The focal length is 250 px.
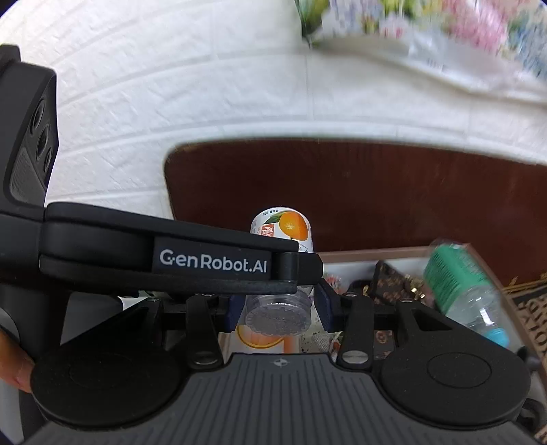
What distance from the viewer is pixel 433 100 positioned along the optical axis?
8.67 inches

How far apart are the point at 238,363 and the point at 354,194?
9.48 inches

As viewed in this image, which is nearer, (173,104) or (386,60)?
(386,60)

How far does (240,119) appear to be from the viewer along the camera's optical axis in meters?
0.252

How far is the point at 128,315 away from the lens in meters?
0.072

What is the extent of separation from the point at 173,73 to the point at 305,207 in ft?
0.689

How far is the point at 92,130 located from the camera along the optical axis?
259 millimetres

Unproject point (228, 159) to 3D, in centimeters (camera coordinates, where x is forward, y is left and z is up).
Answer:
(26.0, 5.3, 6.7)

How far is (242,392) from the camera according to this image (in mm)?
46

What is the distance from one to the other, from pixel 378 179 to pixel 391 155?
0.030 m

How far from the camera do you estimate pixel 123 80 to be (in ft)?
0.743

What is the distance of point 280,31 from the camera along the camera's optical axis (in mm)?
201

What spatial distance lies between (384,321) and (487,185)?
0.289 m

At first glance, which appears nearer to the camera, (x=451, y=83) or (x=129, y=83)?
(x=451, y=83)

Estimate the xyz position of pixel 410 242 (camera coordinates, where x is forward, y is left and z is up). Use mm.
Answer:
(292, -163, -25)

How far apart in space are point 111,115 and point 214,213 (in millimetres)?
188

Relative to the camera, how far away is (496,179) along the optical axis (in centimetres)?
23.7

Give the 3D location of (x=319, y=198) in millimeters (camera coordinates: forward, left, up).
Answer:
(274, -42, 27)

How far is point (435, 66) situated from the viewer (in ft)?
0.623

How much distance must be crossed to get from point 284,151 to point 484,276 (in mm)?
243

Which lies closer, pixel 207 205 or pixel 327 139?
pixel 327 139
